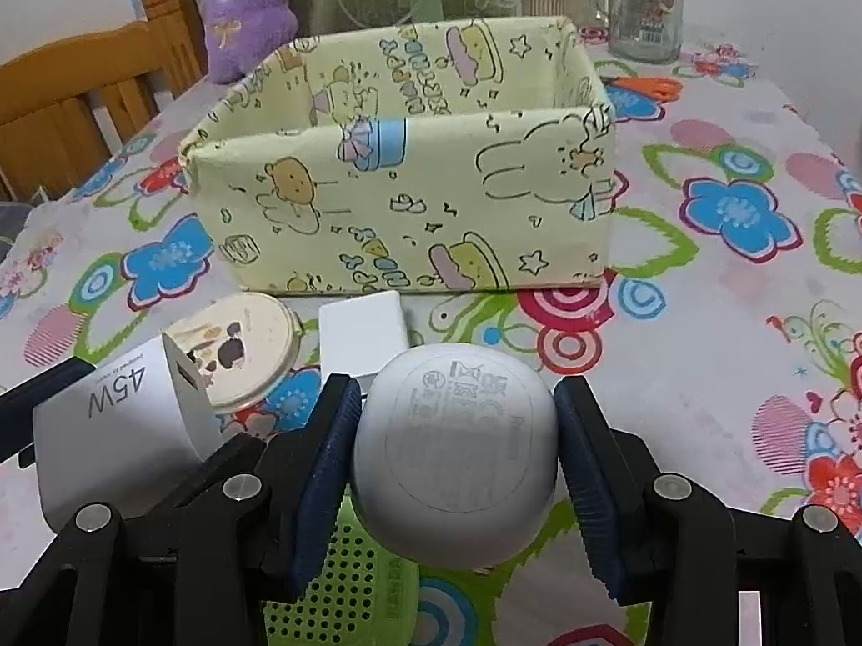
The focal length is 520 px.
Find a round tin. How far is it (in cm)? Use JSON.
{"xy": [248, 347], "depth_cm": 23.7}
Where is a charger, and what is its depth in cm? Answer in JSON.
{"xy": [127, 422], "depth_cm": 11.2}
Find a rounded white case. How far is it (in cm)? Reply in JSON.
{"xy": [457, 451], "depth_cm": 9.9}
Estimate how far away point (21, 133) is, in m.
0.740
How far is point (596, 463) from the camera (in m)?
0.083
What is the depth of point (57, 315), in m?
0.286
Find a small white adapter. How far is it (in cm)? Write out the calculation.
Pixel: (365, 330)
Endpoints: (320, 346), (406, 328)
Apparent span = √((406 − 320)² + (346 − 328)²) = 88 px
Actual span ≈ 3.9 cm
Depth = focal length × actual span ÷ apparent span = 520 × 3.9 ÷ 88 = 23.0 cm
